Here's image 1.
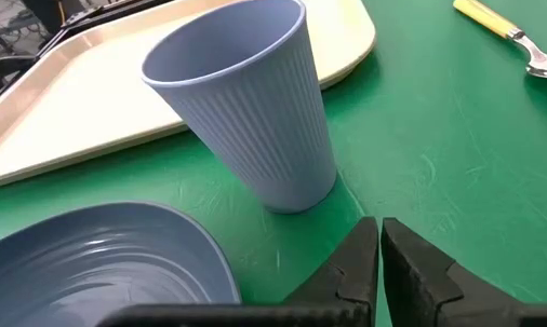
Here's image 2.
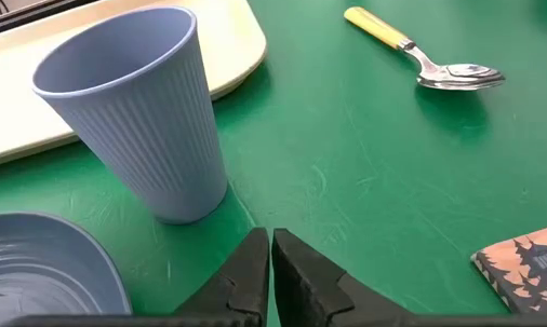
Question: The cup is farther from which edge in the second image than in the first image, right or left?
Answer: Right

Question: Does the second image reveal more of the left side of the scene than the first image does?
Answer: No

